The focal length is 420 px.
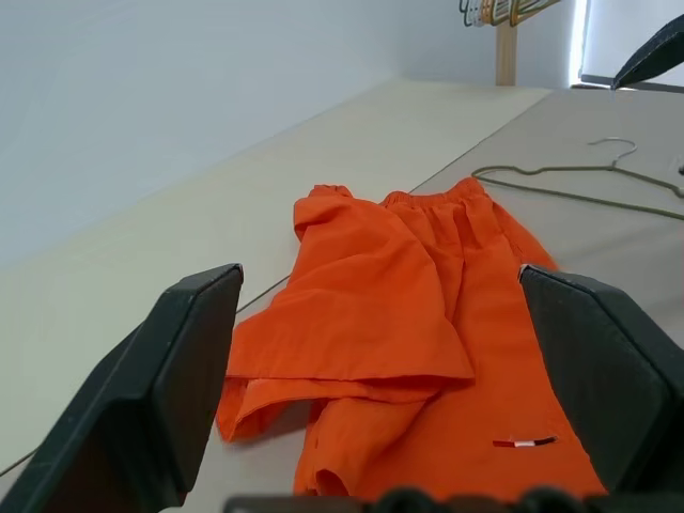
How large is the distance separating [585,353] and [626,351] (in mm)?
12

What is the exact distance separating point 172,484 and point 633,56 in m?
0.319

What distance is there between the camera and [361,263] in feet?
1.056

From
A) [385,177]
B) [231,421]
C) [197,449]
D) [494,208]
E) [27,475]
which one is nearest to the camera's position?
[27,475]

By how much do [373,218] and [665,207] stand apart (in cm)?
28.1

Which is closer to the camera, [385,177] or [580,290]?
[580,290]

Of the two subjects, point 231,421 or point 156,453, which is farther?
point 231,421

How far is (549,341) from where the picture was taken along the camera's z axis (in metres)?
0.092

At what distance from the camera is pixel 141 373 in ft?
0.203

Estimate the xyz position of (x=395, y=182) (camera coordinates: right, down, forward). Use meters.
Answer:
(0.068, -0.096, 0.541)

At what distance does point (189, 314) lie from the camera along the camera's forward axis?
0.073 meters

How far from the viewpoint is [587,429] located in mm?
77

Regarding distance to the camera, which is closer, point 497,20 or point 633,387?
point 633,387

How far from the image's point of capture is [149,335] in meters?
0.068

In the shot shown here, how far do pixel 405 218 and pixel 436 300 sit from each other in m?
0.123

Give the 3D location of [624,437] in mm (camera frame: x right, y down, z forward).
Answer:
(46, 29, 67)

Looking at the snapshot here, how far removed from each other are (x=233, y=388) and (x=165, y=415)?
0.209m

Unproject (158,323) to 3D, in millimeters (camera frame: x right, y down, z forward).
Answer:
(-31, 11, 70)

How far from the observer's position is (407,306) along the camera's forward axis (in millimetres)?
294

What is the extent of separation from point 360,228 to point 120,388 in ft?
1.034

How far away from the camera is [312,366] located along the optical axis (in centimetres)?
24.8

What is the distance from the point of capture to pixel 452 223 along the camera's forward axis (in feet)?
1.275

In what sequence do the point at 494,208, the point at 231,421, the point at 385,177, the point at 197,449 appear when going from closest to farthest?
the point at 197,449, the point at 231,421, the point at 494,208, the point at 385,177
